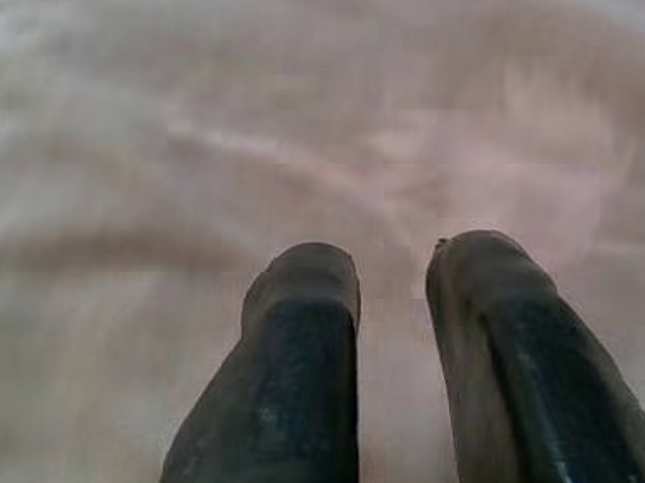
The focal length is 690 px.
The depth at the spot at x=272, y=110 is 0.16 metres.
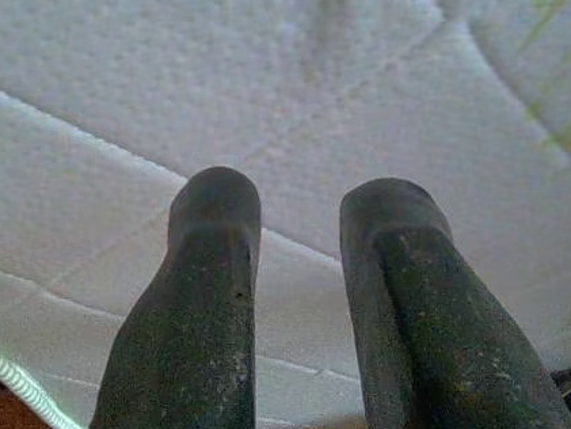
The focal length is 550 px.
The depth at the spot at x=482, y=116 is 0.18 metres.
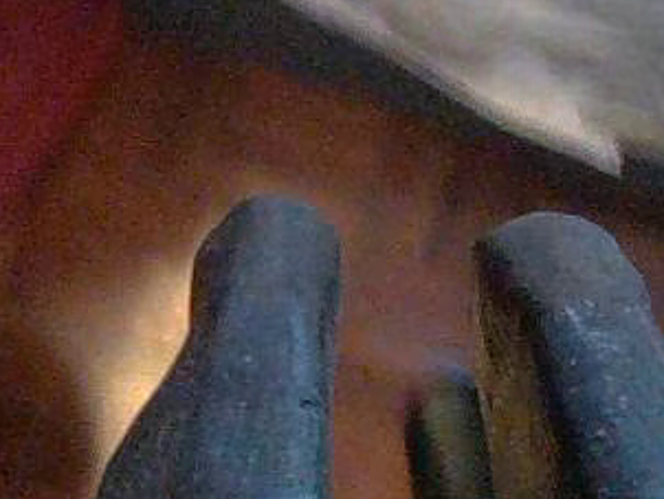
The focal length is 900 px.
The depth at the spot at x=319, y=416 is 0.07 metres.
